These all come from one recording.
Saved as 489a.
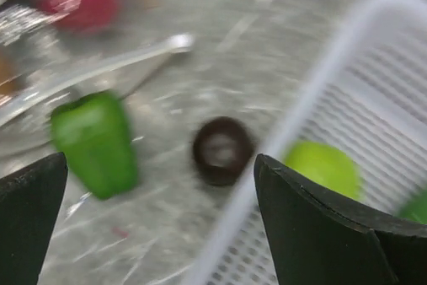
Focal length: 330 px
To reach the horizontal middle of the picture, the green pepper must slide right.
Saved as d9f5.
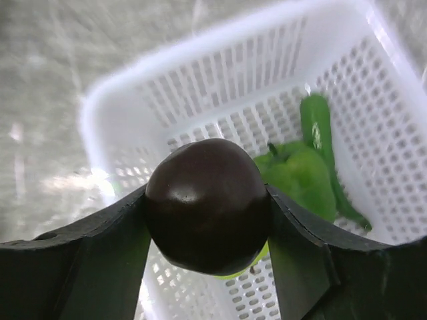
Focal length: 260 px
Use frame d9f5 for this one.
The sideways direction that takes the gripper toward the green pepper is right.
